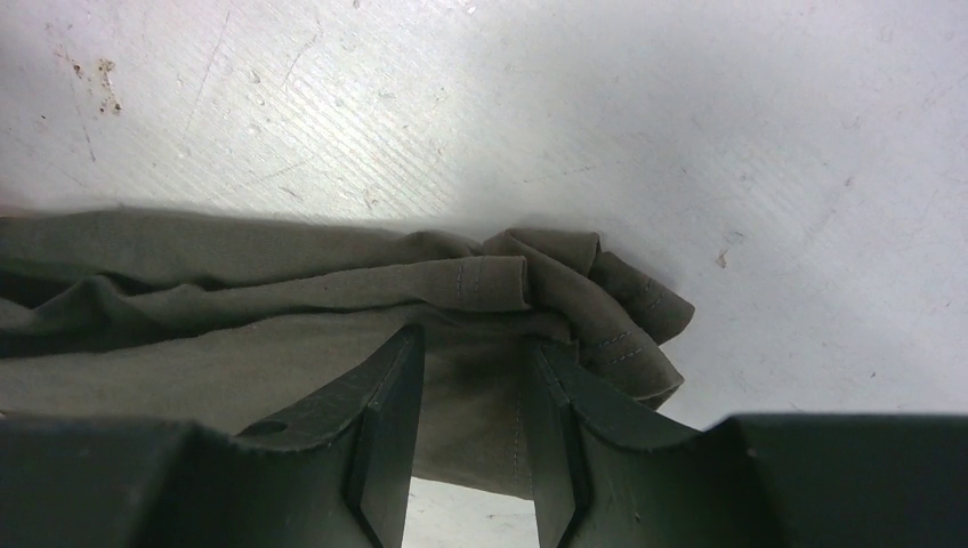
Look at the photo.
sideways offset of the cloth at (183, 316) from fingertips: 4 inches left.
the cloth at (183, 316) depth: 6 inches.
